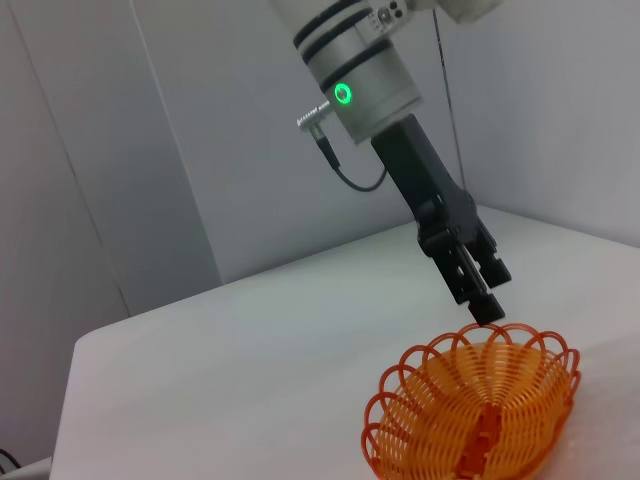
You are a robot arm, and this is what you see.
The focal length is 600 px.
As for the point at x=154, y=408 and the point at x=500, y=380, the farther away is the point at x=154, y=408.
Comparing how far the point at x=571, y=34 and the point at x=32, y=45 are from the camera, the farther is the point at x=32, y=45.
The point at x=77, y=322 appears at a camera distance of 1.206 m.
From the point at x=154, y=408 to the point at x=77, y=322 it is 0.736 m.
